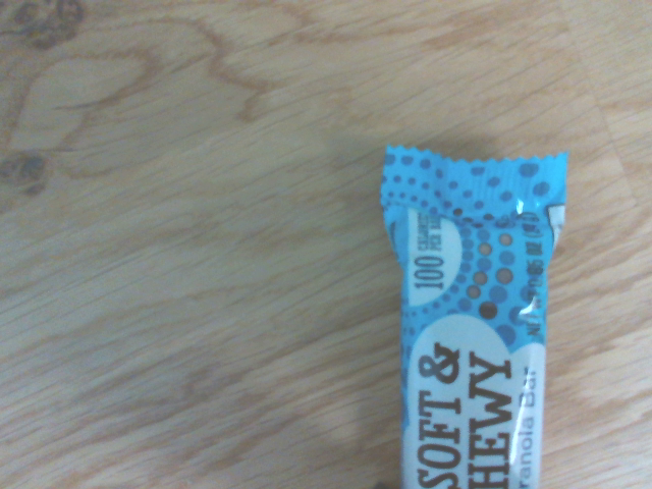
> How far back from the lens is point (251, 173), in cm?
15.0 centimetres, roughly.
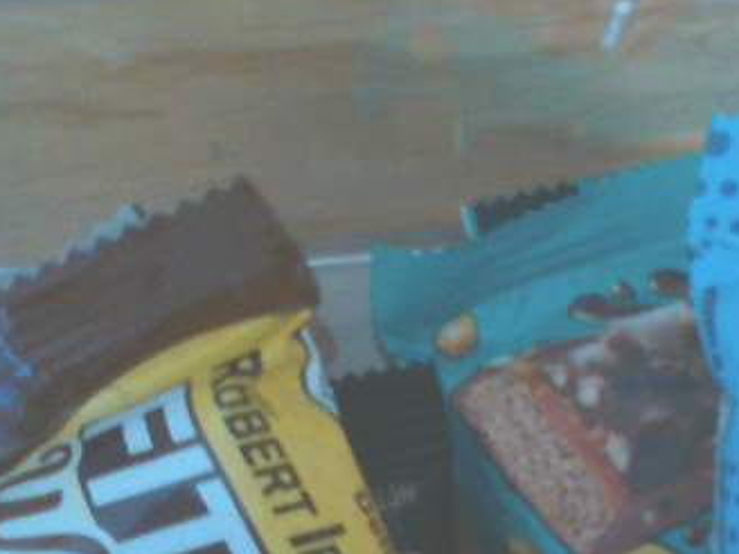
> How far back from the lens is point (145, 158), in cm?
17.9 centimetres, roughly.
